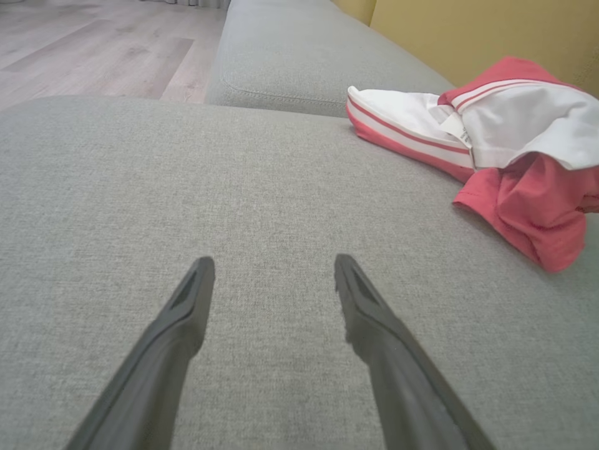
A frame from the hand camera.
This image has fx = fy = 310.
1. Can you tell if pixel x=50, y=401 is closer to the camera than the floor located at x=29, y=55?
yes
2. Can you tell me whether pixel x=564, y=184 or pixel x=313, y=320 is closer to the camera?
pixel x=313, y=320
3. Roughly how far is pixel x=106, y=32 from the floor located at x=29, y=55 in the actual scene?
64.9 cm
